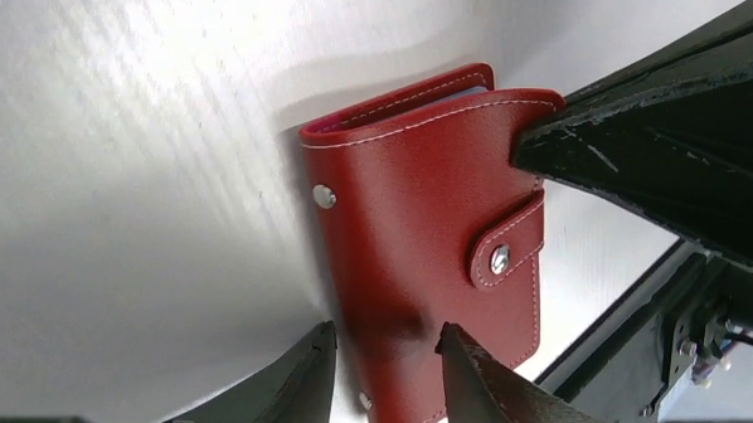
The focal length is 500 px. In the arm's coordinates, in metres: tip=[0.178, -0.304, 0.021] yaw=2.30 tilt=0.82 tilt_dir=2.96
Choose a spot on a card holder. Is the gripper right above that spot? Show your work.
Card holder: pixel (432, 224)
Where the gripper would land: (386, 334)
Error right in the picture ≈ 0.009 m
Error up in the picture ≈ 0.035 m
Picture right, in the arm's axes = (cos(yaw), sin(yaw)) = (cos(2.30), sin(2.30)) = (-0.666, 0.746)
Picture up, in the arm's axes = (-sin(yaw), cos(yaw)) = (-0.746, -0.666)
Move = error right · picture right + error up · picture up = 0.009 · (-0.666, 0.746) + 0.035 · (-0.746, -0.666) = (-0.032, -0.017) m
Goal = tip + move = (0.178, -0.304) + (-0.032, -0.017) = (0.146, -0.321) m
Length of the move = √((-0.032)² + (-0.017)²) = 0.036 m
Lined up (within 0.02 m)? 0.036 ≥ 0.02, so no
